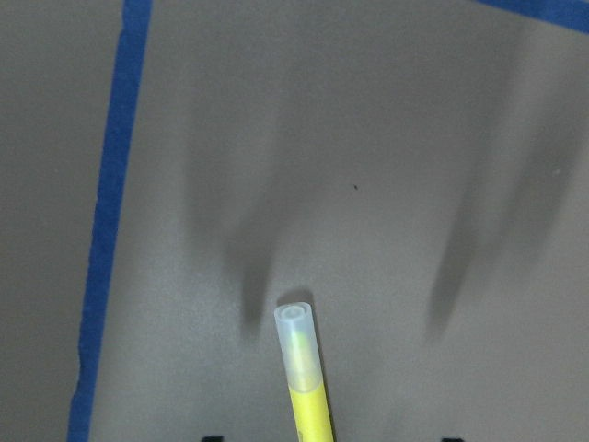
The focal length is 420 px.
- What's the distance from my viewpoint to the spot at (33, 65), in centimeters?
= 15.4
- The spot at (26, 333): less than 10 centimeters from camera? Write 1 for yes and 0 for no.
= 0
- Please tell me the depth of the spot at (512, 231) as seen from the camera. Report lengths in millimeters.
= 175
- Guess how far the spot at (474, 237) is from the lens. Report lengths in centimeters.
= 17.5
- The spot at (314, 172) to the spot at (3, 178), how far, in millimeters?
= 122
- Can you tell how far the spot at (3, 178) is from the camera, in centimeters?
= 16.6
